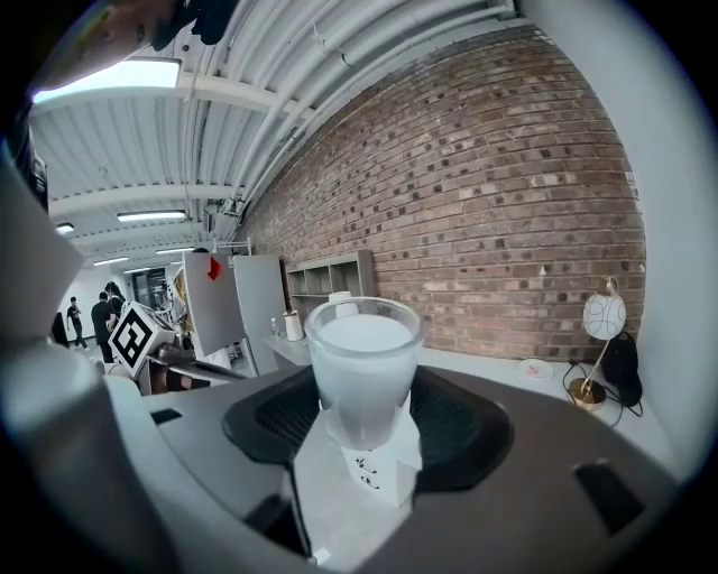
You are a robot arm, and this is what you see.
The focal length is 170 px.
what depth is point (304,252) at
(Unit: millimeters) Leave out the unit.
1557

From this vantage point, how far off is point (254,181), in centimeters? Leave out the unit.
173.4

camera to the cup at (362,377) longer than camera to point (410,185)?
no

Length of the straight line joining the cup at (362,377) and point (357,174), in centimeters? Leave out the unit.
122.9

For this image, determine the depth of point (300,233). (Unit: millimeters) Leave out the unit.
1570

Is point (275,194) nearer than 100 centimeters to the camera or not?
no

